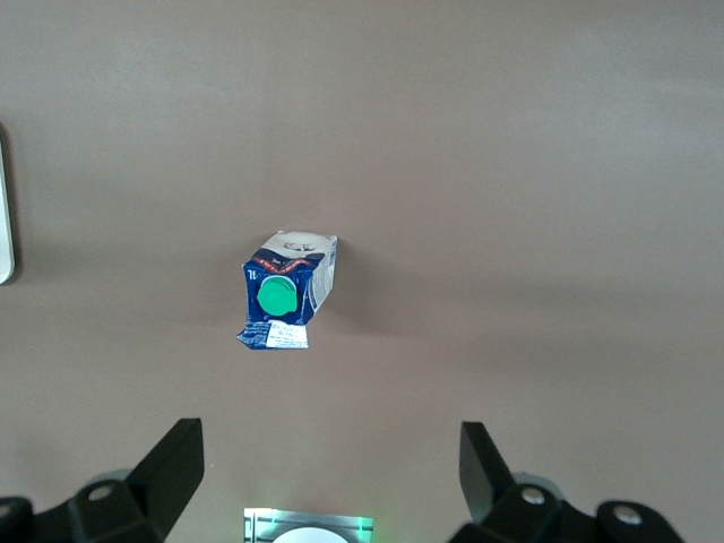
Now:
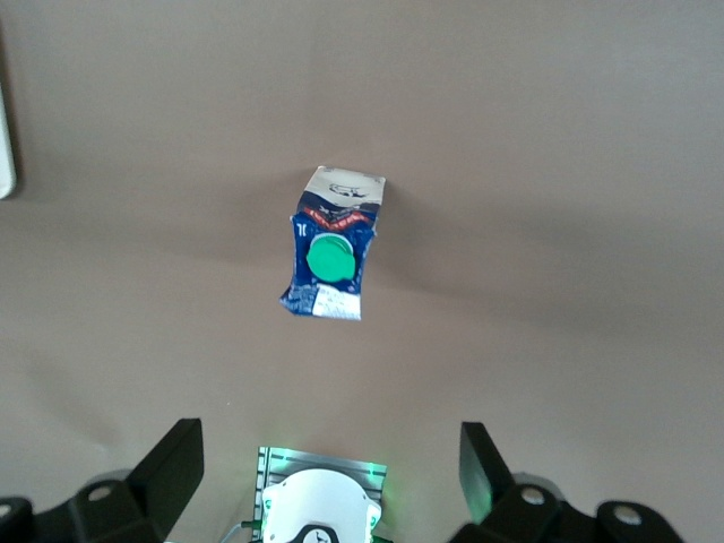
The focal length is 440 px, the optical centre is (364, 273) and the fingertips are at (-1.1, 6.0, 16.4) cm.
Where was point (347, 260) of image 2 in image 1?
[291, 296]
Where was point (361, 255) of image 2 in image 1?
[303, 290]
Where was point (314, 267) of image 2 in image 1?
[264, 304]
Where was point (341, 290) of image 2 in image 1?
[288, 323]
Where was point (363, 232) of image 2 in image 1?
[303, 272]
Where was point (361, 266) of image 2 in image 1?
[304, 300]
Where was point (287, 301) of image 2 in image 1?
[243, 336]
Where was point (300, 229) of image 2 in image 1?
[250, 274]
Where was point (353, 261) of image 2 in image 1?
[295, 296]
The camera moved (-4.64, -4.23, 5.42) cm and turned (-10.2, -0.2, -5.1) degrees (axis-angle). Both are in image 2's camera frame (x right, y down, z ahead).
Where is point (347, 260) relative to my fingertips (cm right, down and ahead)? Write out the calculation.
Same point in image 1: (291, 296)
Lens distortion: small
With the camera's turn undone = (291, 296) rotated by (10.2, 0.2, 5.1) degrees = (294, 211)
Parallax in x = 294 - 347 = -53 px
Pixels from centre = 294 - 364 = -70 px
Depth = (focal length * move right - pixels from centre * move ahead) / parallax = (440 * (-4.64) - (-70) * 5.42) / (-53) = (-2041.6 - (-379.4)) / (-53) = -1662.2 / (-53) = 31.4 cm
Right of the camera = (x - centre x) * depth / focal length = (347 - 364) * 31.4 / 440 = -1.2 cm
Down from the camera = (y - centre y) * depth / focal length = (260 - 273) * 31.4 / 440 = -0.9 cm
From the fingertips = (right, down, depth) - fingertips = (-1.2, -0.9, 31.4) - (-1.1, 6.0, 16.4) = (-0.1, -6.9, 15.0) cm
Between the fingers? no
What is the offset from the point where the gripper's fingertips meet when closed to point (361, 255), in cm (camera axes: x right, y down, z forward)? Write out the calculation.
Same point in image 1: (303, 290)
Lens distortion: small
With the camera's turn undone = (303, 290) rotated by (10.2, 0.2, 5.1) degrees = (306, 206)
Parallax in x = 306 - 361 = -55 px
Pixels from centre = 306 - 364 = -58 px
Depth = (focal length * move right - pixels from centre * move ahead) / parallax = (440 * (-4.64) - (-58) * 5.42) / (-55) = (-2041.6 - (-314.36)) / (-55) = -1727.24 / (-55) = 31.4 cm
Right of the camera = (x - centre x) * depth / focal length = (361 - 364) * 31.4 / 440 = -0.2 cm
Down from the camera = (y - centre y) * depth / focal length = (255 - 273) * 31.4 / 440 = -1.3 cm
From the fingertips = (right, down, depth) - fingertips = (-0.2, -1.3, 31.4) - (-1.1, 6.0, 16.4) = (0.9, -7.3, 15.0) cm
Between the fingers? no
